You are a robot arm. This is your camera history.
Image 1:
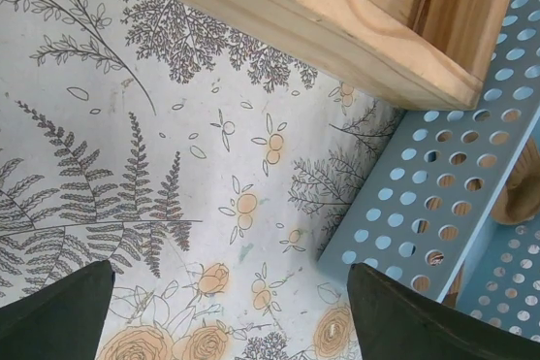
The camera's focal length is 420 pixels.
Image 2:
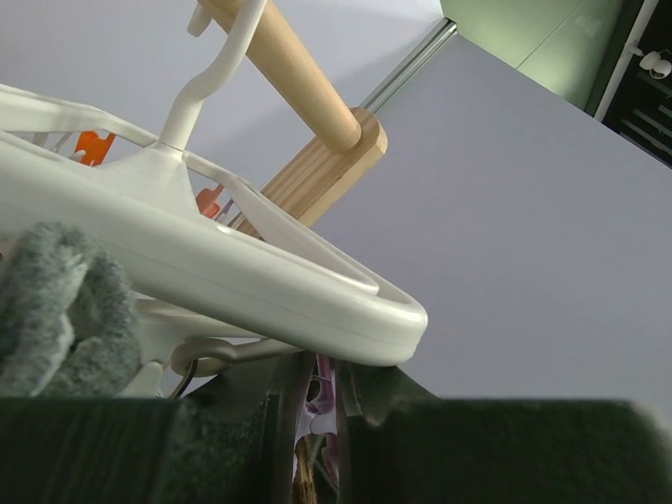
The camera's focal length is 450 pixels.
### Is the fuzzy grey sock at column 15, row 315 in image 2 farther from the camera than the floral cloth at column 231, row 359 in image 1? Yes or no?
no

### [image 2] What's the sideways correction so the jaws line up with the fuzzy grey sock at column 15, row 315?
left by 1.6 inches

